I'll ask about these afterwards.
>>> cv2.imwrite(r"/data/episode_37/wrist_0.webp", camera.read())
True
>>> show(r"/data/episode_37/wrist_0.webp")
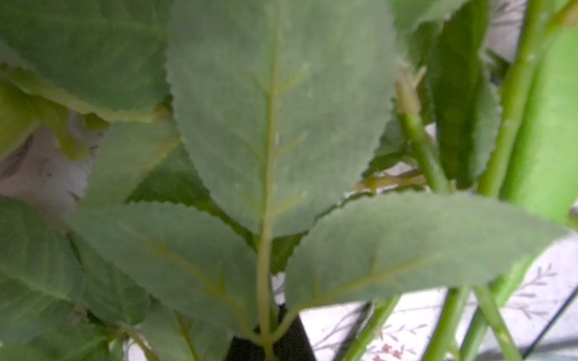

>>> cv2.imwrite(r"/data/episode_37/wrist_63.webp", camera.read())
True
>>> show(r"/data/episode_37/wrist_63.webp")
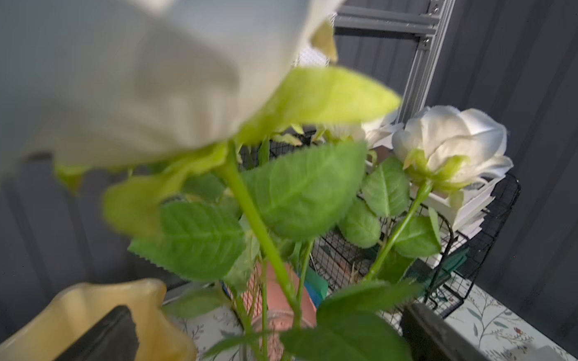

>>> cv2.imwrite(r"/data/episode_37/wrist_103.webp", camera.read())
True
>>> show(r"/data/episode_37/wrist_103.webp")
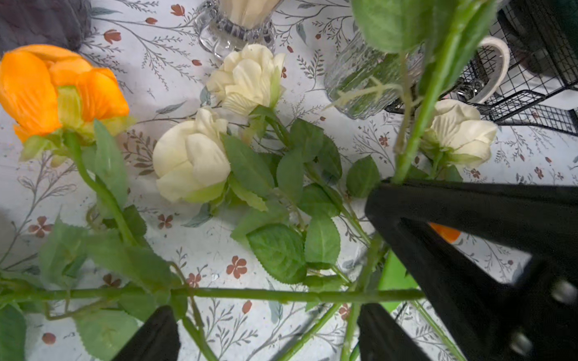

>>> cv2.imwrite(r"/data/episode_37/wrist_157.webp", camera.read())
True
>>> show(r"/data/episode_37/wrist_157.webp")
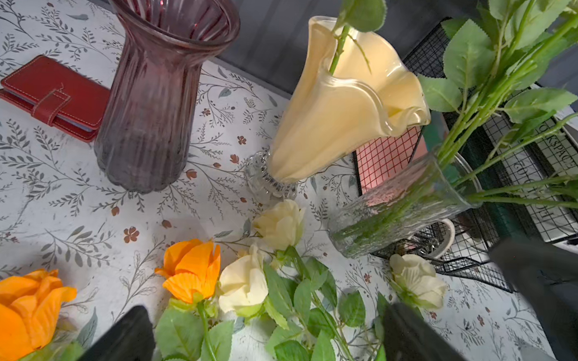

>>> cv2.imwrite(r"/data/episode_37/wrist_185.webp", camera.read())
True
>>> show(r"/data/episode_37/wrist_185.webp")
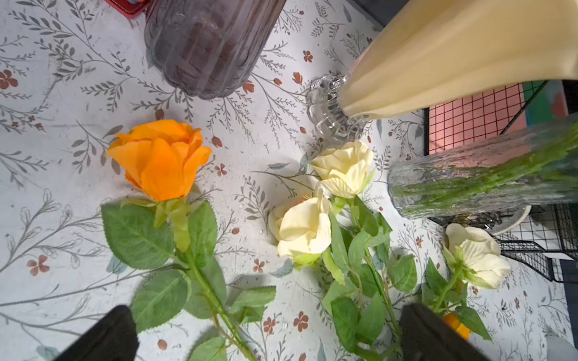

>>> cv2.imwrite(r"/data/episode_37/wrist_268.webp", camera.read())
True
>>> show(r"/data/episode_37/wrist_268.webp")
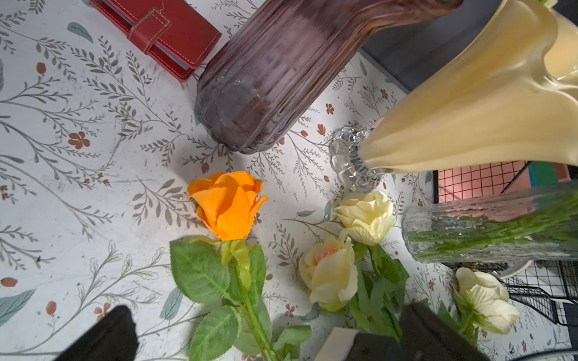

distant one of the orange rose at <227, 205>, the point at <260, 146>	point at <260, 146>
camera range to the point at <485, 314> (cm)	43
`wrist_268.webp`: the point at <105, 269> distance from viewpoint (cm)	21
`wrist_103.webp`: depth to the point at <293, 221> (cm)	24
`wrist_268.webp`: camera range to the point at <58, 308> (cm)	19
